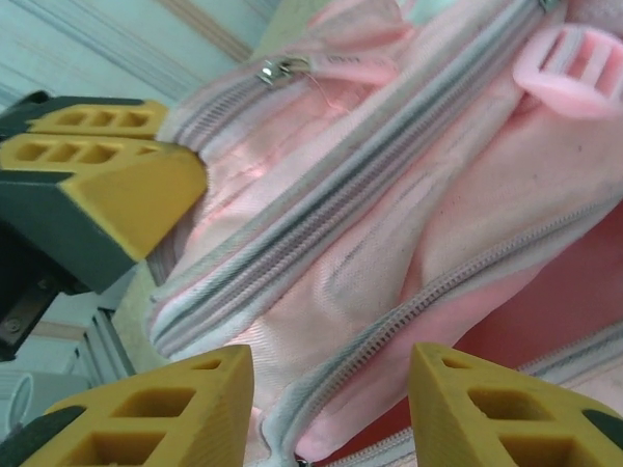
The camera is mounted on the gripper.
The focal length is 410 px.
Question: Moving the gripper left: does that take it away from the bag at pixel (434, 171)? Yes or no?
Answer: yes

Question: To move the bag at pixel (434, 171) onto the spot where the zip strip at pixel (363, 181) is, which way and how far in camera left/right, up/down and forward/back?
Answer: 25 millimetres left; 4 millimetres down; 9 millimetres back

